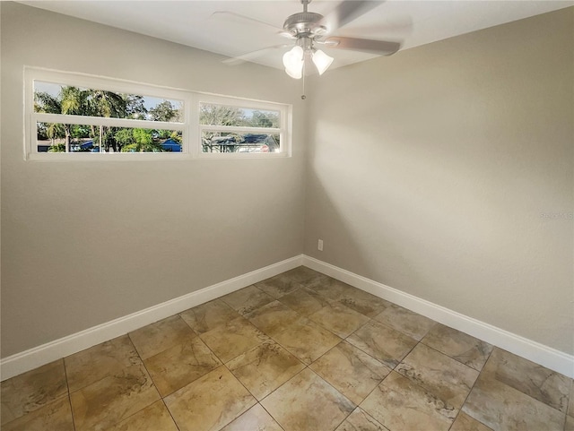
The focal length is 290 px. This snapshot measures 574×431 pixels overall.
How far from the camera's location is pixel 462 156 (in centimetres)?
236

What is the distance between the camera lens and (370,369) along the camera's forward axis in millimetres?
2049

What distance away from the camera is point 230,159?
2920 millimetres

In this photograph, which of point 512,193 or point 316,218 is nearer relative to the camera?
point 512,193

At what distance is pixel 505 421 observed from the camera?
5.48 feet

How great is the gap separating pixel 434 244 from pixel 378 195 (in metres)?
0.69

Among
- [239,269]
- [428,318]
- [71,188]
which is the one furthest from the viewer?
[239,269]

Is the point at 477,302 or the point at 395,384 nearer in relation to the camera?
the point at 395,384

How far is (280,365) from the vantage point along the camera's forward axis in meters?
2.08

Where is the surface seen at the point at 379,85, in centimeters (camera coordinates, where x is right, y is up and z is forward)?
(89, 124, 280)

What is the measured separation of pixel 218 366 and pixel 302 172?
91.0 inches

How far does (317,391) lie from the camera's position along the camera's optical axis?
6.11 feet

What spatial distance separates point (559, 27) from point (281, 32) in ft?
5.96

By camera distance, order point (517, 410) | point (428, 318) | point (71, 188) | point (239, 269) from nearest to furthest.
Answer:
point (517, 410) < point (71, 188) < point (428, 318) < point (239, 269)

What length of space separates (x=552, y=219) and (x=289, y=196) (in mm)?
2349

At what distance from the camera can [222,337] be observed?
2377mm

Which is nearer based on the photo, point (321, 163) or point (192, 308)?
point (192, 308)

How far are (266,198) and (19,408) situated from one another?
2.45 metres

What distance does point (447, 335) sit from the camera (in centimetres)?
243

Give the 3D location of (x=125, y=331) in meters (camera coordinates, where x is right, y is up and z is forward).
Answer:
(-1.33, -0.96, 2.41)

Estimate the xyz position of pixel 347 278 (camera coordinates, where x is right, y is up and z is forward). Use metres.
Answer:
(0.69, -0.72, 3.34)

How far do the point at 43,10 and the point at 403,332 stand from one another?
11.4 feet

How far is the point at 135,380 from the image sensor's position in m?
1.92
